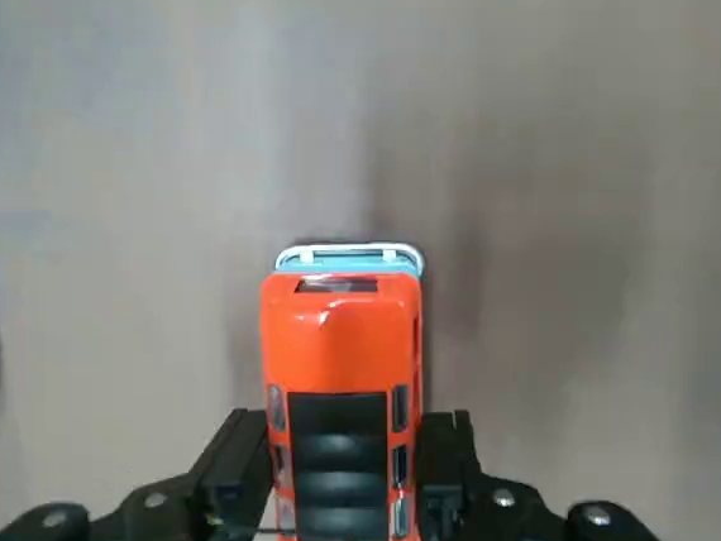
how far away is the orange-and-blue bus from the camera in this shot

It's about 12.7 centimeters away.

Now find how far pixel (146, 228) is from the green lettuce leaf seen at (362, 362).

The camera can't see the green lettuce leaf from here.

